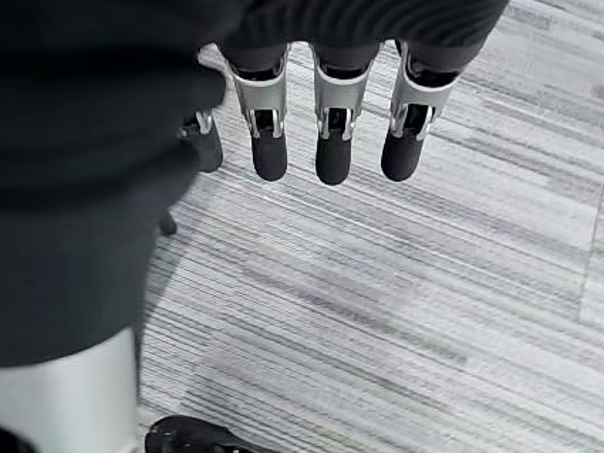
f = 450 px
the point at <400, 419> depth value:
54 cm
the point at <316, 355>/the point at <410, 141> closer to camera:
the point at <410, 141>
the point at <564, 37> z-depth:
79 cm
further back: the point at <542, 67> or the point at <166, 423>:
the point at <542, 67>
